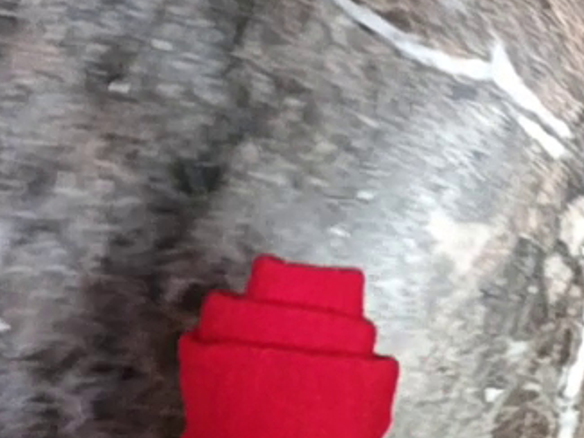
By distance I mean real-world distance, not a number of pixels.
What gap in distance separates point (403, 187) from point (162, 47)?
0.185 feet

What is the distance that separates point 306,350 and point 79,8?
0.255 ft

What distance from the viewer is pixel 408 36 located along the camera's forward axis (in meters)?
0.128

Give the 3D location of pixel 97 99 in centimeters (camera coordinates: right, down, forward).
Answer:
(-3.7, -2.2, 11.1)

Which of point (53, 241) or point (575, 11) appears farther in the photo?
point (575, 11)

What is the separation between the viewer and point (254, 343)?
0.266ft

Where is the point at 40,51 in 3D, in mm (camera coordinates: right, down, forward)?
(-48, -31, 108)

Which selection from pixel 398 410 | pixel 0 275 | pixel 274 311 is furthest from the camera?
pixel 398 410

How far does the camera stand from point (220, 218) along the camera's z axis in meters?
0.117

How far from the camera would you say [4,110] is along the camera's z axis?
4.18 inches

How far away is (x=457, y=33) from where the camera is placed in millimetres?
131

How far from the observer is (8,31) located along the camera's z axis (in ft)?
0.348

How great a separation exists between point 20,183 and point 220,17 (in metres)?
0.051

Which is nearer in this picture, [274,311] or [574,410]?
[274,311]

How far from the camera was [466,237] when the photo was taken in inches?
5.16

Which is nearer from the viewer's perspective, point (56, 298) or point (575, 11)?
point (56, 298)

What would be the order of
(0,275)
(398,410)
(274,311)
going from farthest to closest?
(398,410)
(0,275)
(274,311)

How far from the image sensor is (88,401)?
0.362 ft

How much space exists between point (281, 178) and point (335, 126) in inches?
0.61

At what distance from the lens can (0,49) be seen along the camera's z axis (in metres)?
0.106

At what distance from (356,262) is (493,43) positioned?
0.197 ft

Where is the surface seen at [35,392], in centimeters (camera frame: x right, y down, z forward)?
(-4.8, 3.4, 10.8)

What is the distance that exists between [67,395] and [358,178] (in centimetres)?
7.2
